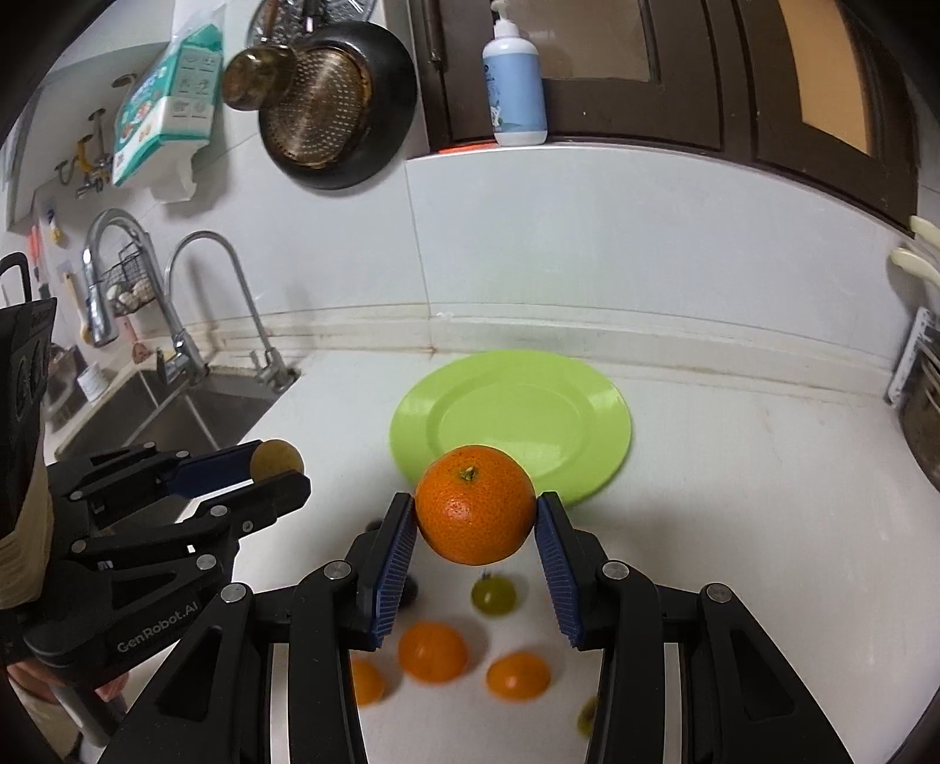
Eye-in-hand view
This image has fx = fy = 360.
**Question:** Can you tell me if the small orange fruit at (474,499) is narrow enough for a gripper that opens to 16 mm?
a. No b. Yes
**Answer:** a

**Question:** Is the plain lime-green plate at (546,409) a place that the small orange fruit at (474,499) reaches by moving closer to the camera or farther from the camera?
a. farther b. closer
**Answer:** a

